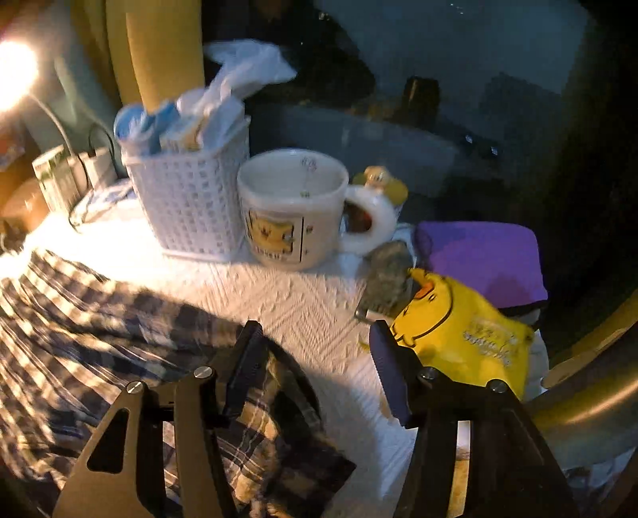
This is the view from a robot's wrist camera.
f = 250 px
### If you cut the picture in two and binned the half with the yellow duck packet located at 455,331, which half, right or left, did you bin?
Right

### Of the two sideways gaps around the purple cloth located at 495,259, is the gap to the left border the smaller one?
No

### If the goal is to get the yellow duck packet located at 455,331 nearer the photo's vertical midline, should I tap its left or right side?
Right

